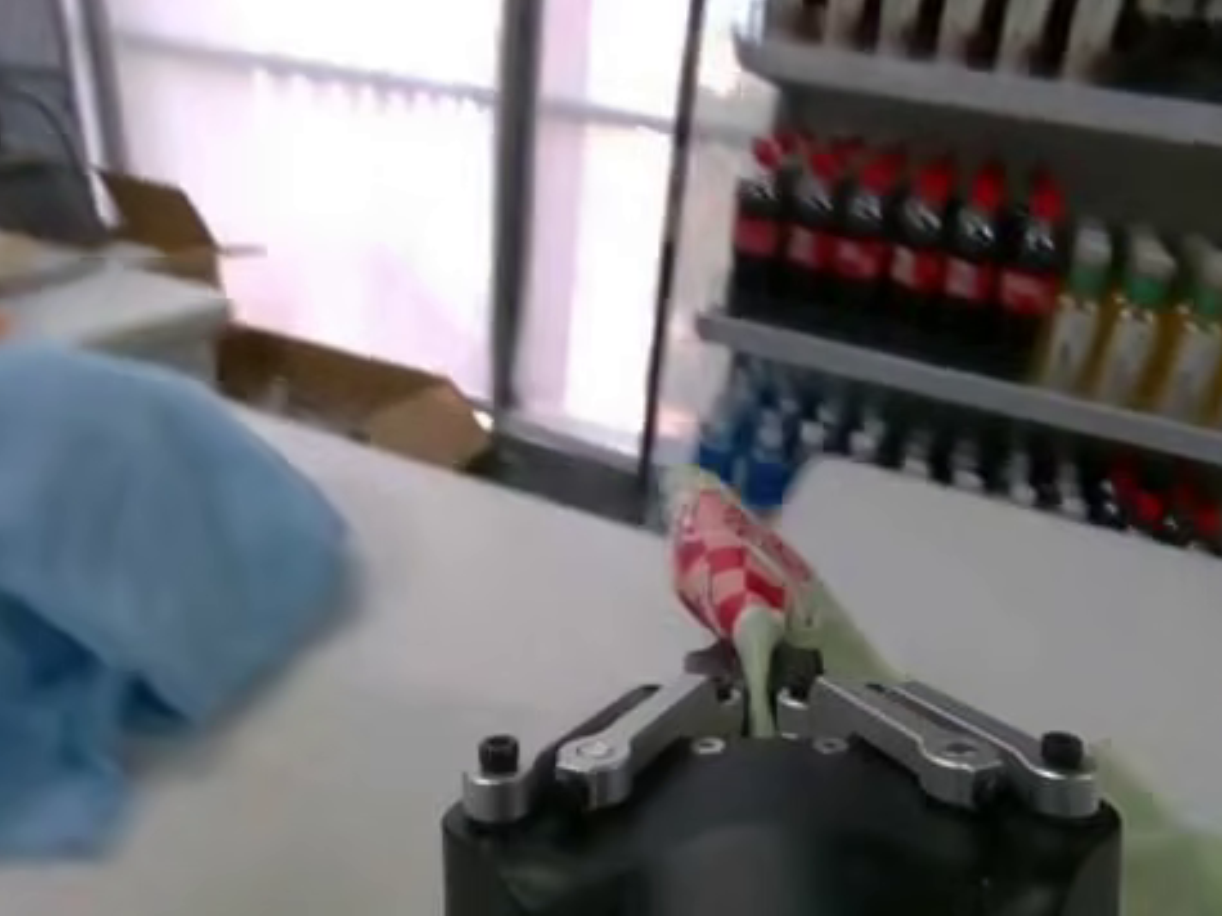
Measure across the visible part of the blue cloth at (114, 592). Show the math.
Real size: about 19.4 cm
Endpoints: (114, 358), (114, 832)
Size in pixels = 832 - 358 = 474 px
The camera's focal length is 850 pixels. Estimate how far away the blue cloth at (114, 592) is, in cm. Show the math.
Depth = focal length * real size / size in pixels = 850 * 19.4 / 474 = 34.8 cm
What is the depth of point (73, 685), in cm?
33.5
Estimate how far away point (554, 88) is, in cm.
177.4
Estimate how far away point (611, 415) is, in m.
2.055
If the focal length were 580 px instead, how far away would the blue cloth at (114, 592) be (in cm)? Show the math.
Depth = focal length * real size / size in pixels = 580 * 19.4 / 474 = 23.7 cm
